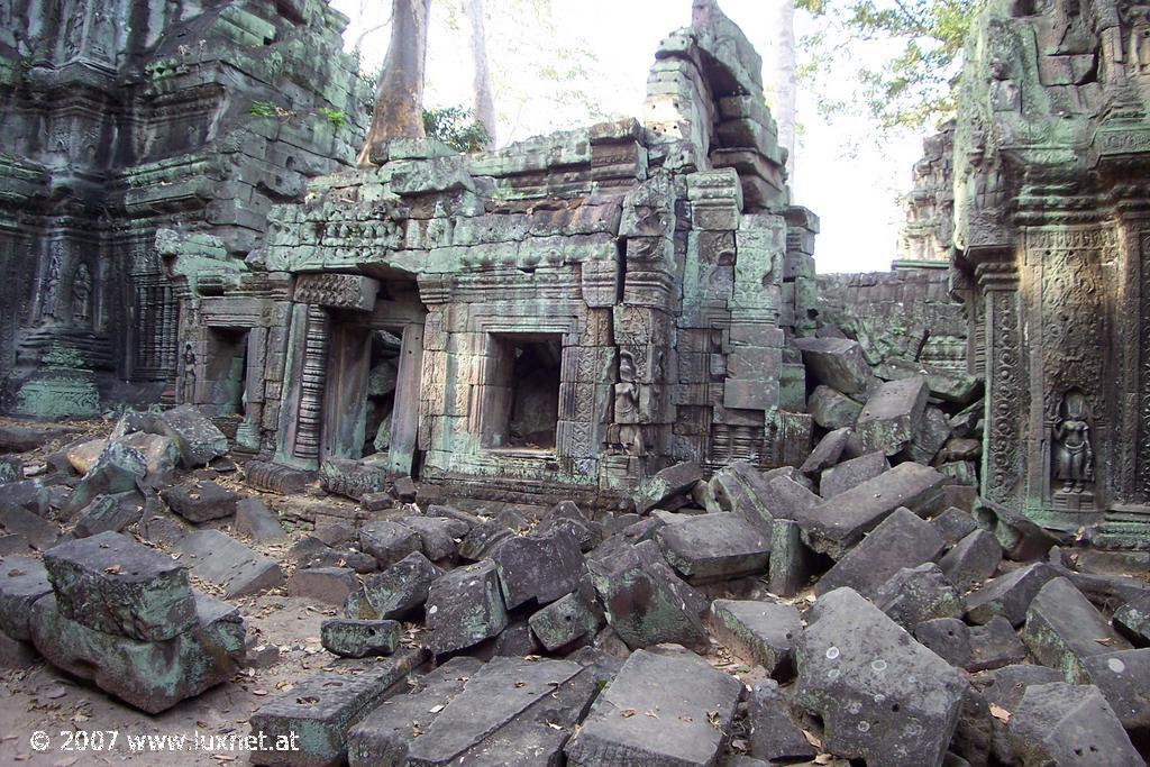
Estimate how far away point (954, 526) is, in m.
5.45
